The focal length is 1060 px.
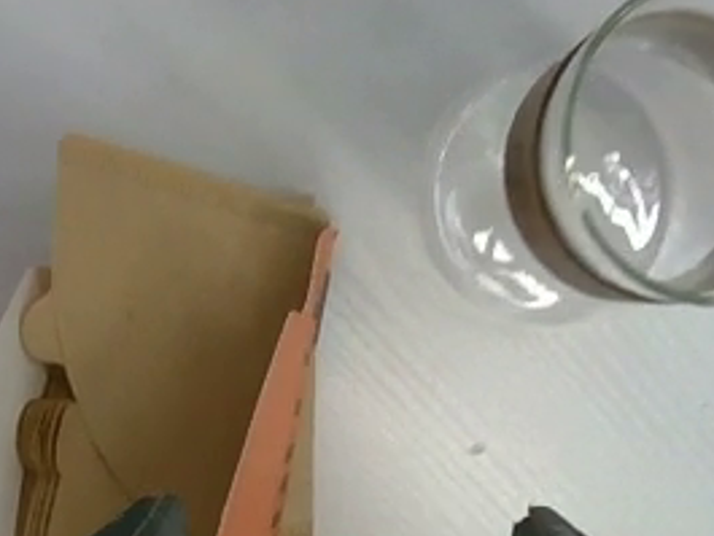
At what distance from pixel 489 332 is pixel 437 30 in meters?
0.102

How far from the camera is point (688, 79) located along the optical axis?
284 mm

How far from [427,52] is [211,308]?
0.423 ft

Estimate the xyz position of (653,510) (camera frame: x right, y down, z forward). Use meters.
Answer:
(0.105, 0.086, 0.366)

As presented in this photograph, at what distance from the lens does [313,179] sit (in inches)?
14.10

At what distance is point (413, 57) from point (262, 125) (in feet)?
0.181

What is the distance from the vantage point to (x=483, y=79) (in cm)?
36.4

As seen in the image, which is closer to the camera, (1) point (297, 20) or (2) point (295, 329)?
(2) point (295, 329)

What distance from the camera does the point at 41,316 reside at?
262 mm

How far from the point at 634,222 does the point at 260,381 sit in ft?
0.483

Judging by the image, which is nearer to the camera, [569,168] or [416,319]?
[569,168]

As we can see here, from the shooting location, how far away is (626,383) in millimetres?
366

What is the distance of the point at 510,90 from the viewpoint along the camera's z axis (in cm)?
36.4

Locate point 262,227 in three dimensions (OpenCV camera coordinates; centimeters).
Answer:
(-2.7, -1.1, 30.8)

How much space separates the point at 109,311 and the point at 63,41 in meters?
0.120

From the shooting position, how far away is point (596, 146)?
13.94 inches

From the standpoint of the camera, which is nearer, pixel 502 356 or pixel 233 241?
pixel 233 241

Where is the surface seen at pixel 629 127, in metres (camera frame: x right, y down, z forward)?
(0.090, -0.046, 0.359)

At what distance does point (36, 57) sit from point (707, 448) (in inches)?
10.38

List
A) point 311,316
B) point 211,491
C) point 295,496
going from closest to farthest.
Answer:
point 211,491, point 311,316, point 295,496

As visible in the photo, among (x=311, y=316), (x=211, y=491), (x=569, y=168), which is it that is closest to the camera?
(x=569, y=168)

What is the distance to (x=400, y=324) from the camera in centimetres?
35.9

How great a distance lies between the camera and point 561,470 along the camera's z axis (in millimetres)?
363
